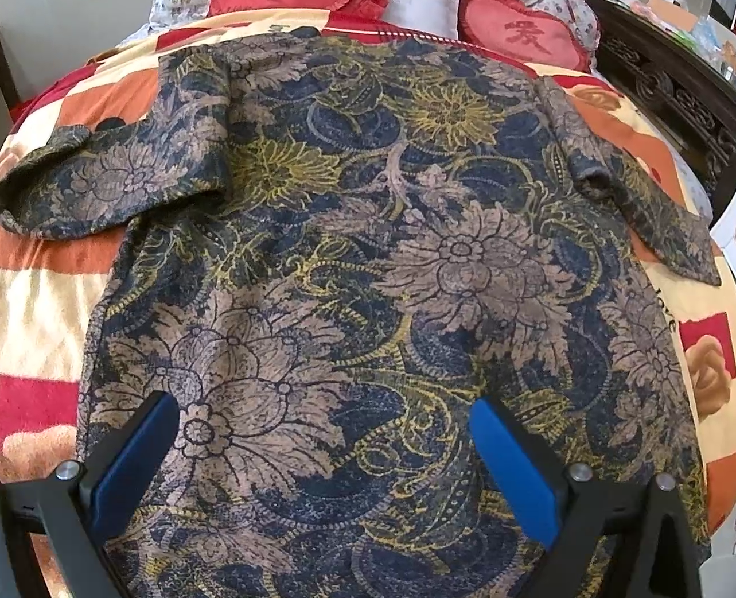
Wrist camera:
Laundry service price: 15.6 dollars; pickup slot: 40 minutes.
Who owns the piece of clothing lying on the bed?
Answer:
Can't tell from the photo.
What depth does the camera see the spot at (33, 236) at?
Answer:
approx. 17.4 centimeters
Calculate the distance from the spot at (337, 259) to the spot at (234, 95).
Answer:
approx. 19.2 centimeters
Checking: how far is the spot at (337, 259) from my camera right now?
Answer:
approx. 21.5 centimeters
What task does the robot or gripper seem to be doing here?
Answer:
It seems to be handling or folding a garment laid out on a bed.
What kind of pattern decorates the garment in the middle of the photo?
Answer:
It has a pattern of large flowers and swirling, leafy shapes.
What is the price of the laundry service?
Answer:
The laundry service costs 15.6 dollars.
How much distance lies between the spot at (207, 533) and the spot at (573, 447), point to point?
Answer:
approx. 20.2 centimeters
